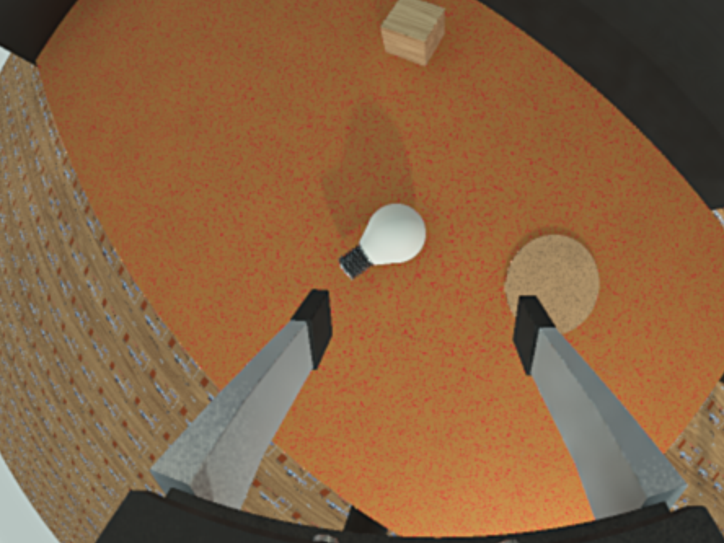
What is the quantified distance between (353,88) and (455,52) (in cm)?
12.3

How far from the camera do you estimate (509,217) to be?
1.088ft

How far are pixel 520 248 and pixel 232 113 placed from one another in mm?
363

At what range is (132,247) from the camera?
42.2cm

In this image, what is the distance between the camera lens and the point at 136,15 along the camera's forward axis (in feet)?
1.416

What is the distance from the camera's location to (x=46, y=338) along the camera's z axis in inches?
68.96

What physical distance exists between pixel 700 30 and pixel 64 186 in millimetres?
2737

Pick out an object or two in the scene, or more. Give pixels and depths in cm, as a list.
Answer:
- bulb [387,240]: 30.4 cm
- cube [413,30]: 29.5 cm
- coaster [555,279]: 32.1 cm

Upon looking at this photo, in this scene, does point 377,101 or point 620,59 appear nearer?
point 377,101

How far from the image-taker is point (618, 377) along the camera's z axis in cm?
31.2

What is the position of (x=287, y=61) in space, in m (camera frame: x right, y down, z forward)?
(-0.098, -0.245, 0.374)

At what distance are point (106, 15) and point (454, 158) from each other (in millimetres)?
718

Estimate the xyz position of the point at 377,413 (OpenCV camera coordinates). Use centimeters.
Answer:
(1.2, 15.1, 36.3)

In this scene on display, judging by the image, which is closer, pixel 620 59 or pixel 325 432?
pixel 325 432

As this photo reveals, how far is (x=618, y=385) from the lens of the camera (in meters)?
0.312

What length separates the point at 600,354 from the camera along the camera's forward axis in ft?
1.037

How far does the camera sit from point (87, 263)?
1625 millimetres
